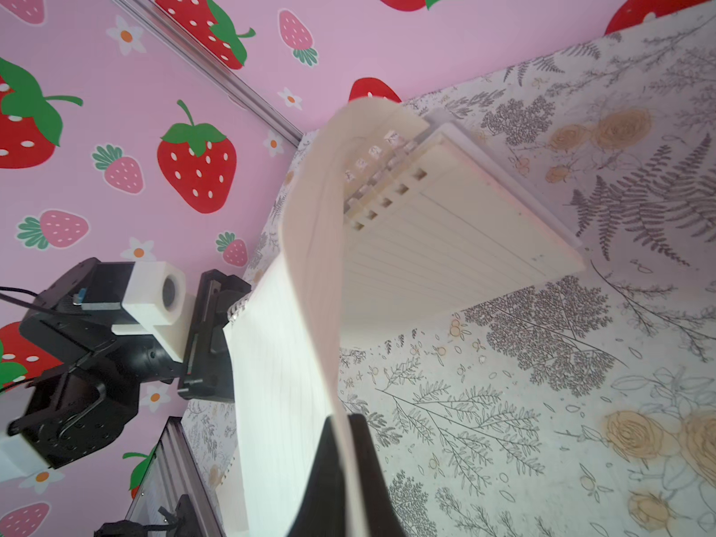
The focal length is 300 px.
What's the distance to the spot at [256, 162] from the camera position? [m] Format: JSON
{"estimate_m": 0.655}
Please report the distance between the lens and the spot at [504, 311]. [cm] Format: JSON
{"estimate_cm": 26.9}
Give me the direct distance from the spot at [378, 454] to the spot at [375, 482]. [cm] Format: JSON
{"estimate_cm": 25.8}
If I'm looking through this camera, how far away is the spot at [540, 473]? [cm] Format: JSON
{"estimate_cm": 22.6}
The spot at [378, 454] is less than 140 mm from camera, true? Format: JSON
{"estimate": false}
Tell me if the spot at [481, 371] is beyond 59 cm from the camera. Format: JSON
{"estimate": false}
